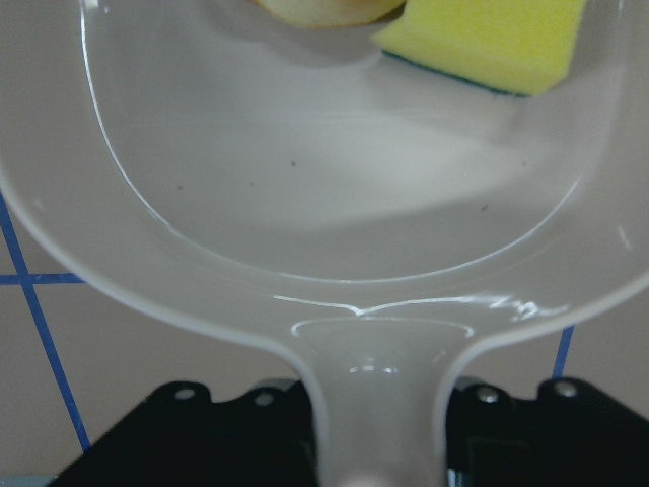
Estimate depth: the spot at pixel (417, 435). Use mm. approximately 107 mm
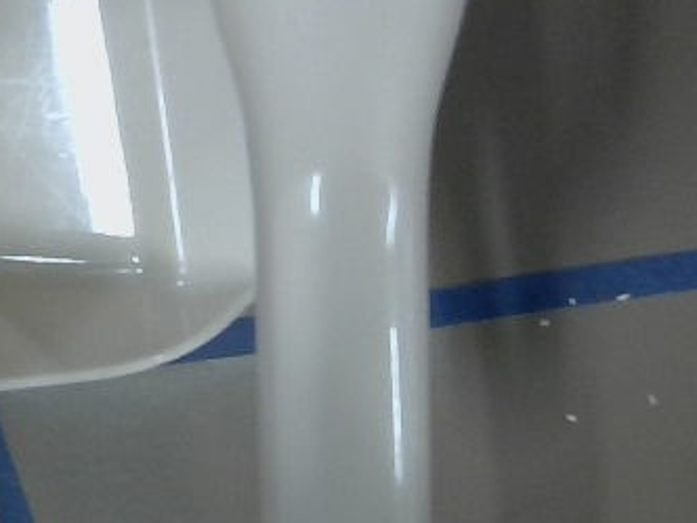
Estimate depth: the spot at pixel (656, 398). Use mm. approximately 235 mm
